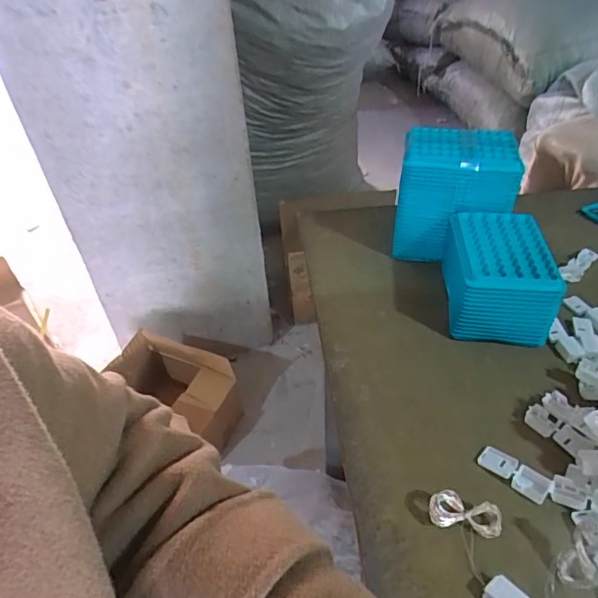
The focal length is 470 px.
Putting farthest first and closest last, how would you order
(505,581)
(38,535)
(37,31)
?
1. (37,31)
2. (505,581)
3. (38,535)

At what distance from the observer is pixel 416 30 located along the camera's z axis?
2.290 metres

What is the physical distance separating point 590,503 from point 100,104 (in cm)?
91.5

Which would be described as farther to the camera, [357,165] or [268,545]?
[357,165]

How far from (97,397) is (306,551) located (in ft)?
0.439

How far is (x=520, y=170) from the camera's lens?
1.624 feet

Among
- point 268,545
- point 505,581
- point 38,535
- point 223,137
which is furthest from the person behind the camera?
point 223,137

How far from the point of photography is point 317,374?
129.7 cm

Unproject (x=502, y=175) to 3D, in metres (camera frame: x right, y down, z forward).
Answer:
(0.216, -0.131, 0.497)

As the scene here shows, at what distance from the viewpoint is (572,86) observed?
1662 millimetres

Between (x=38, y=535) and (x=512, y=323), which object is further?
(x=512, y=323)

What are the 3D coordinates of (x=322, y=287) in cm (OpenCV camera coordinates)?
(2.9, -1.4, 56.9)

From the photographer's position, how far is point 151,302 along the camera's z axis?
1213 mm

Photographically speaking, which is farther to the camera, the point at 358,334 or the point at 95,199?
the point at 95,199

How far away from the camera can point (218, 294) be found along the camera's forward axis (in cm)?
123.4

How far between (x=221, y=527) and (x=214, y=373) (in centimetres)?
93.6

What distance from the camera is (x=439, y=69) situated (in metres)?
2.266

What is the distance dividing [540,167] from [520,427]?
1310 mm

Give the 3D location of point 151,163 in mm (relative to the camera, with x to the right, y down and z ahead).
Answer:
(-297, -272, 941)

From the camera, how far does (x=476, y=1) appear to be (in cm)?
192.0

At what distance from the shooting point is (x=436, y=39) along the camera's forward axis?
215.5cm

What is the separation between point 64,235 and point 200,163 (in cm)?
33.9

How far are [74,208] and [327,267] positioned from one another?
26.53 inches
